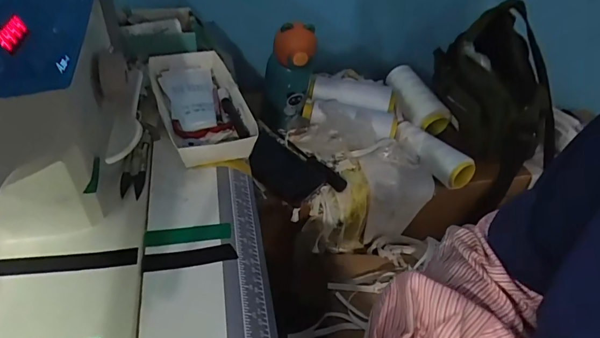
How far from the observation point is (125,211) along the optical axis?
38.4 cm

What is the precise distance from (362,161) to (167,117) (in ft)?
1.233

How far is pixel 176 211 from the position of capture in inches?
15.27

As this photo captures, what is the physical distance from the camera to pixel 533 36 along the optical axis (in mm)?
717

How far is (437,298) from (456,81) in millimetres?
592

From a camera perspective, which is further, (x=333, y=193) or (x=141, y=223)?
(x=333, y=193)

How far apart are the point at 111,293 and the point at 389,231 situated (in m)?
0.571

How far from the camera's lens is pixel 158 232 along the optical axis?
36.9 centimetres

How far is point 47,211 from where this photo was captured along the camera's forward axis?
0.334 m

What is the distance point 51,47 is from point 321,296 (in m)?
0.595

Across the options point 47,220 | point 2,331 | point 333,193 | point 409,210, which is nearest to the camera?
point 2,331

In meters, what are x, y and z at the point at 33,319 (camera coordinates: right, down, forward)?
(-0.203, 0.115, 0.306)

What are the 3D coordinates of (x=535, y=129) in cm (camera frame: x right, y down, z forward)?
(41.4, -6.9, 70.4)

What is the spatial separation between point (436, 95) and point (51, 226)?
72.1 centimetres

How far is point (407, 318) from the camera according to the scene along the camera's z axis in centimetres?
30.6

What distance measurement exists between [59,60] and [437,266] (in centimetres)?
33.9

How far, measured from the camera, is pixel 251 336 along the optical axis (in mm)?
314

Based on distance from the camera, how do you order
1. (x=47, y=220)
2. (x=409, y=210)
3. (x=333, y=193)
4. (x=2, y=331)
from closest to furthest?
(x=2, y=331) → (x=47, y=220) → (x=333, y=193) → (x=409, y=210)

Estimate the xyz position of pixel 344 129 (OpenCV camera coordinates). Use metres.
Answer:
(0.081, -0.071, 0.734)

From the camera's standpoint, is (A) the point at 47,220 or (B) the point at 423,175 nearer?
(A) the point at 47,220

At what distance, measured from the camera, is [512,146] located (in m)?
0.709

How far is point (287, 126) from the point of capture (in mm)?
784

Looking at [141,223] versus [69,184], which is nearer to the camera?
[69,184]
